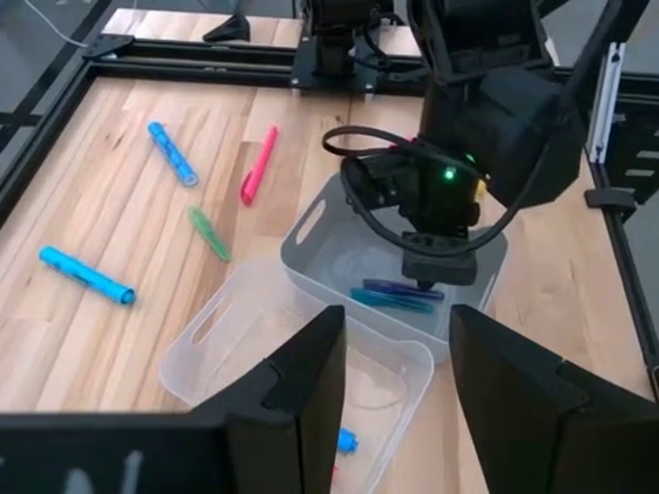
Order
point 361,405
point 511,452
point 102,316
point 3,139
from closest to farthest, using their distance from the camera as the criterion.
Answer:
1. point 511,452
2. point 361,405
3. point 102,316
4. point 3,139

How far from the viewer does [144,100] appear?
2.177 ft

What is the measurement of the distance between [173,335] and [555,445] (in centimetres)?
45.2

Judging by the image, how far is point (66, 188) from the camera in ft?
1.888

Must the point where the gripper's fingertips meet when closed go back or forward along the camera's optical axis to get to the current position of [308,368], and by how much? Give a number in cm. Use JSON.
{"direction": "back", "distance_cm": 3.6}

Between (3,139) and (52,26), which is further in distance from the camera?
(52,26)

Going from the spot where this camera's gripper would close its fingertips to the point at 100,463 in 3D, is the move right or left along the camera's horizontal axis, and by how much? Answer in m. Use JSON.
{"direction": "left", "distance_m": 0.037}

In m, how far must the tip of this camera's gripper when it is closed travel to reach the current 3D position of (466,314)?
0.017

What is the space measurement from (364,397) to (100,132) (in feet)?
1.654

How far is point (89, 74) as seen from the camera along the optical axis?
0.686 m

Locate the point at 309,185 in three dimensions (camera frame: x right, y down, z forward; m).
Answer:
(-0.024, -0.077, 0.568)

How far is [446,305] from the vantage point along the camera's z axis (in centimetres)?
46.9

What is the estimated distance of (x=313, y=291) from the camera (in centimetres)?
42.2

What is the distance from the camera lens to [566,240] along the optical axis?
0.513 meters

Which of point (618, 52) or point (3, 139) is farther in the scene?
point (3, 139)

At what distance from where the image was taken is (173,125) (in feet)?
2.085

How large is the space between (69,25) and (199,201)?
7.478 ft

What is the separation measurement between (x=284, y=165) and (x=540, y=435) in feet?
1.806

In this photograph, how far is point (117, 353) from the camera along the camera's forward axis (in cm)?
45.4

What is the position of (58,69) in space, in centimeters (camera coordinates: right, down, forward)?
(-121.2, -79.7, 207.4)

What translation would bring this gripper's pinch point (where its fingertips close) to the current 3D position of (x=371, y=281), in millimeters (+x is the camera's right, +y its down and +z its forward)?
(28, 18, 373)

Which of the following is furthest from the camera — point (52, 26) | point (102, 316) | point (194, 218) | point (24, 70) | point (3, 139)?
point (52, 26)

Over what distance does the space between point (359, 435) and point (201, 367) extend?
0.167 metres

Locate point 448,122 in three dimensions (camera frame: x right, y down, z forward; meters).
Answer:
(0.084, -0.088, 0.310)

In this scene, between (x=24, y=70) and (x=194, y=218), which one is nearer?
(x=194, y=218)

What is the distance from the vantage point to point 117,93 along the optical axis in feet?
2.211

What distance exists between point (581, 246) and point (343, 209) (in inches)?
11.30
